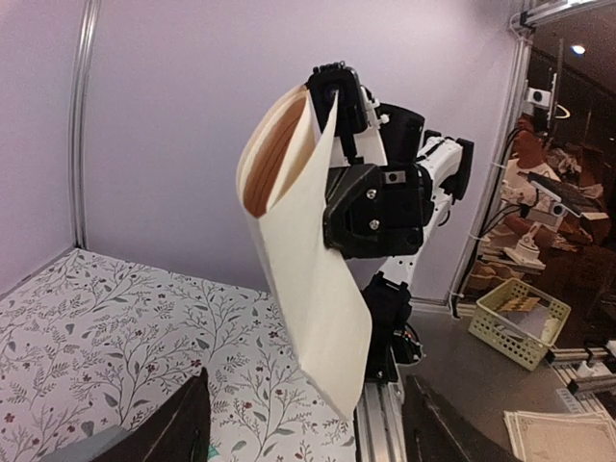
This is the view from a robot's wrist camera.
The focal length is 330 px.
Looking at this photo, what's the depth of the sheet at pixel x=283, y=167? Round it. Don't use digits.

Four inches.

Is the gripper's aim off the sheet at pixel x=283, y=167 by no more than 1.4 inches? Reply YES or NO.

NO.

